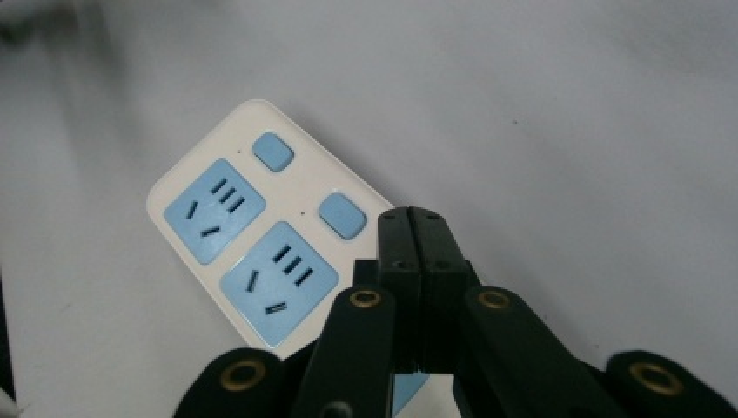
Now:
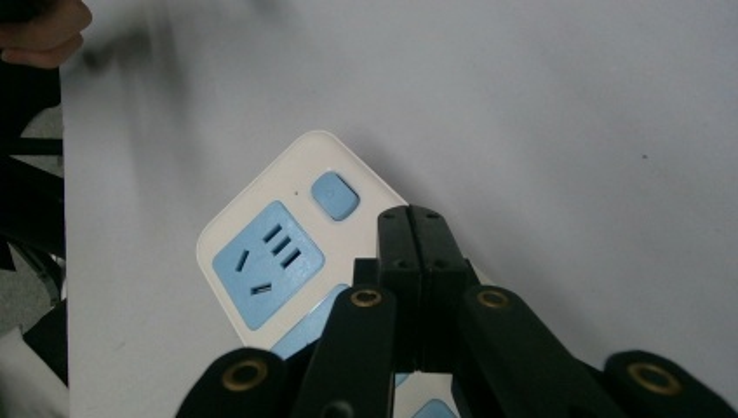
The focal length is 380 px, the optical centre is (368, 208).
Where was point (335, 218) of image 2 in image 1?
[273, 170]
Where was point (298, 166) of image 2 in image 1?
[240, 129]
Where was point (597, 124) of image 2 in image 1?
[482, 97]
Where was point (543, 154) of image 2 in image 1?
[443, 120]
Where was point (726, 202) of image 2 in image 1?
[565, 153]
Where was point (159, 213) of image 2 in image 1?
[100, 183]
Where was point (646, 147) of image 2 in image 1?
[515, 114]
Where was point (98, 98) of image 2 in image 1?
[19, 73]
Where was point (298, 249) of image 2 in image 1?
[242, 197]
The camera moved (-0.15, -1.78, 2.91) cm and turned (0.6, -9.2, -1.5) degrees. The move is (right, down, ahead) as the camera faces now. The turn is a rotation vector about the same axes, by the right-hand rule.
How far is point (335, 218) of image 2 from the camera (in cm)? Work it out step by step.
In image 1: (273, 170)
Lens distortion: small
Corrected for the turn = (273, 170) rotated by (-0.6, 9.2, 1.5) degrees = (337, 173)
Shift in y = 173 - 218 = -45 px
Pixels from centre = 173 - 208 = -35 px
Depth = (focal length * move down - pixels from centre * move ahead) / shift = (380 * (-1.78) - (-35) * 2.91) / (-45) = (-676.4 - (-101.85)) / (-45) = -574.55 / (-45) = 12.8 cm
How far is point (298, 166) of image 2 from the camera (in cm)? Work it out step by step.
In image 1: (240, 129)
Lens distortion: small
Corrected for the turn = (240, 129) rotated by (-0.6, 9.2, 1.5) degrees = (307, 134)
Shift in y = 134 - 166 = -32 px
Pixels from centre = 134 - 208 = -74 px
Depth = (focal length * move down - pixels from centre * move ahead) / shift = (380 * (-1.78) - (-74) * 2.91) / (-32) = (-676.4 - (-215.34)) / (-32) = -461.06 / (-32) = 14.4 cm
